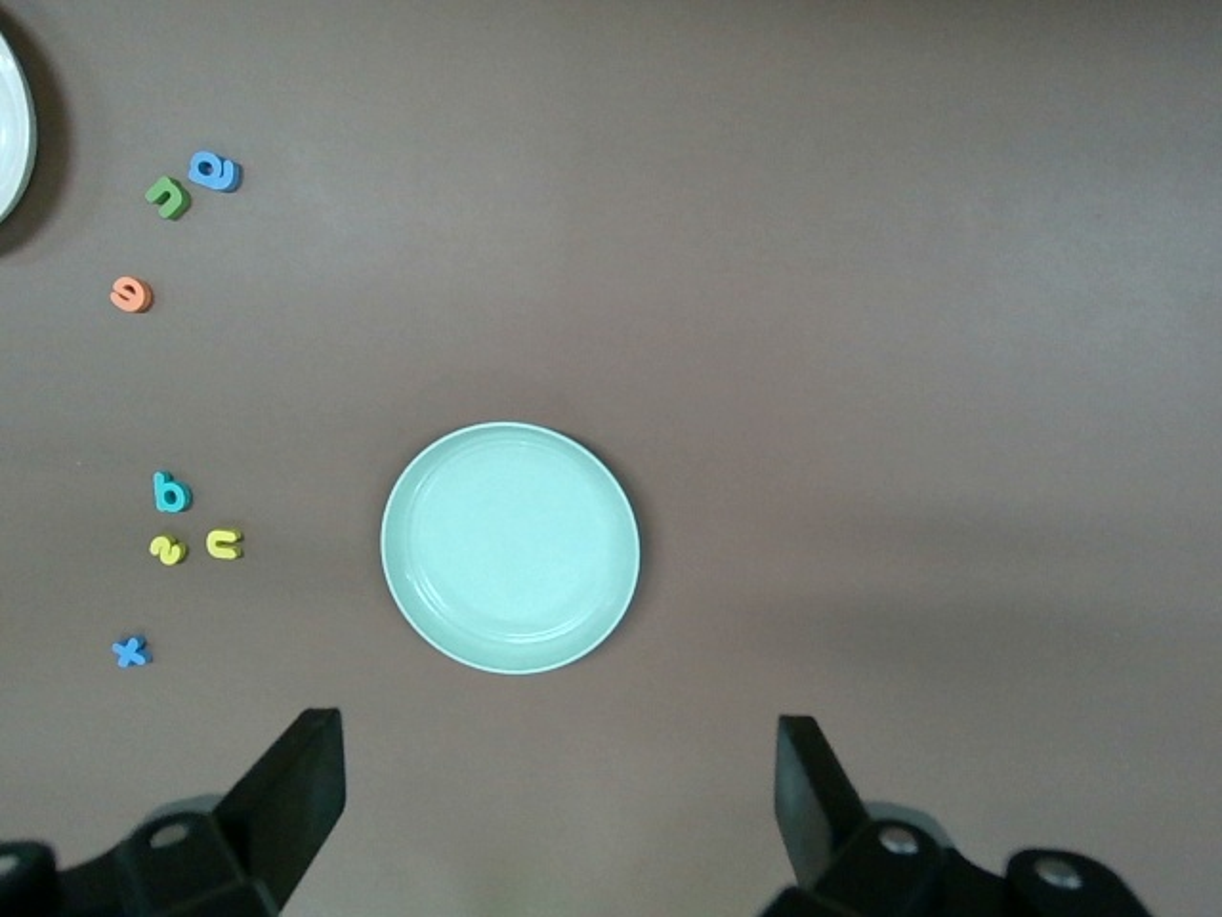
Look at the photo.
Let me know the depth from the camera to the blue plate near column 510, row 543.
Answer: Roughly 58.1 cm.
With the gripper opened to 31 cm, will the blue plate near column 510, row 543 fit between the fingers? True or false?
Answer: true
